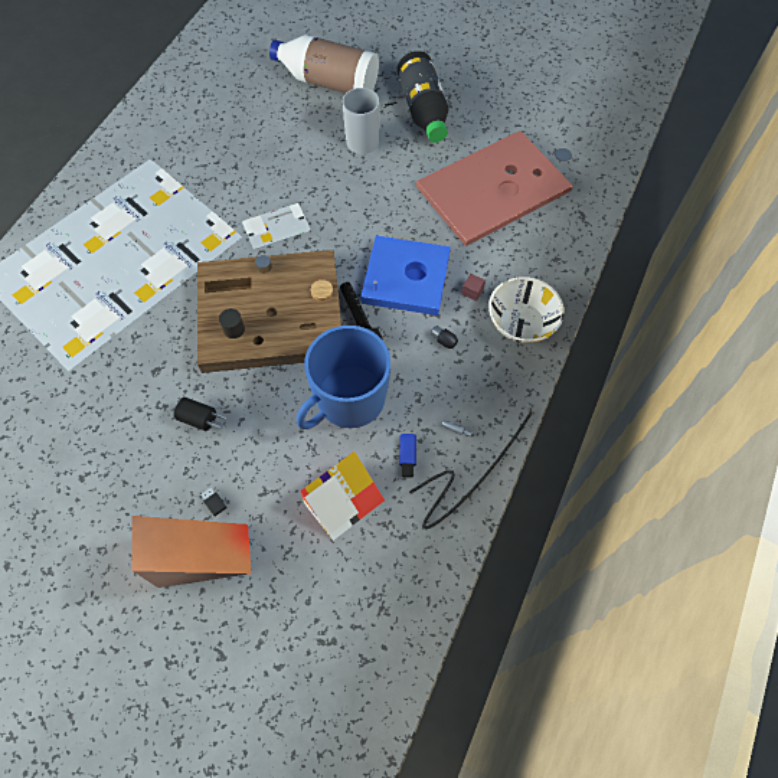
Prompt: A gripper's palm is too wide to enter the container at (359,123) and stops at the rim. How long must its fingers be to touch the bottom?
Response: 3.0 in

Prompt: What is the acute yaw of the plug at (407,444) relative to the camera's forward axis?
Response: 1 degree

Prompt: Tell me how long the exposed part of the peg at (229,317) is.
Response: 1.1 in

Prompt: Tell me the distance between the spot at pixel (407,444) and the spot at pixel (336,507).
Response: 4.6 in

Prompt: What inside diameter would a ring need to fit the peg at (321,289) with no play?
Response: 1.1 in

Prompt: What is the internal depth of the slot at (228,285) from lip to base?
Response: 0.7 in

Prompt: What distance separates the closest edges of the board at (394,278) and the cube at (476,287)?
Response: 1.0 in

